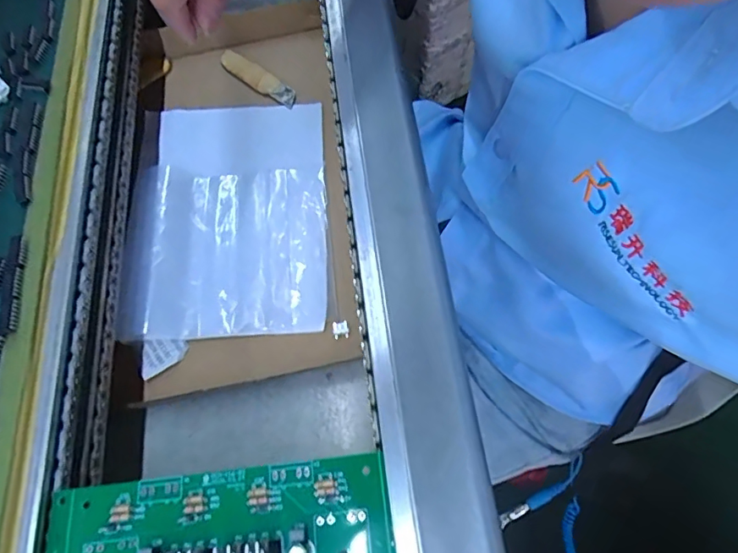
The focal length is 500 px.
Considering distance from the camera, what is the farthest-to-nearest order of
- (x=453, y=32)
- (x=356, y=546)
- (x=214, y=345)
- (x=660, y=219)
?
1. (x=453, y=32)
2. (x=214, y=345)
3. (x=356, y=546)
4. (x=660, y=219)

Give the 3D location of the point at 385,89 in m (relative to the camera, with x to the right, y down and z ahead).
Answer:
(0.011, -0.125, 0.335)

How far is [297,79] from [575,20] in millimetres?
368

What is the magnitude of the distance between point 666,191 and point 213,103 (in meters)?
0.414

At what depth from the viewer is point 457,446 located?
23.8 cm

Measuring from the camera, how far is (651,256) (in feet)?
0.711

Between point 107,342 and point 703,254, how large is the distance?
0.321 metres

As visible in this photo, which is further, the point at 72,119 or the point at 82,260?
the point at 72,119

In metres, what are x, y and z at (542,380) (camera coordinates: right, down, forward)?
(0.148, 0.088, 0.427)

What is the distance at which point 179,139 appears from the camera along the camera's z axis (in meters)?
0.458

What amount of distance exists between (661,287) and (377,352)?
0.450 ft

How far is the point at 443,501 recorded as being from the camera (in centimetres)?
22.9

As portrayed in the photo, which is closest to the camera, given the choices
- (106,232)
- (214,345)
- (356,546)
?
(356,546)

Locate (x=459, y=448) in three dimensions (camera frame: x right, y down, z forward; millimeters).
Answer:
(43, 82, 238)

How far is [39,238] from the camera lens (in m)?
0.292

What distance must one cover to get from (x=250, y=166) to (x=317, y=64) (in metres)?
0.160

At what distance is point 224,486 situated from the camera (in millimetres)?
246

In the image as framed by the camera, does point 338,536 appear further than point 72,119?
No

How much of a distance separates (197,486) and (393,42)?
1.001 ft

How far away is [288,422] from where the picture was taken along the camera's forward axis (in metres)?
0.360

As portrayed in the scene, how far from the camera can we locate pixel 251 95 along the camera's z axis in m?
0.484

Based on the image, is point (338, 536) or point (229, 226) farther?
point (229, 226)

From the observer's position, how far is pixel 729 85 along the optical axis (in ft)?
0.470
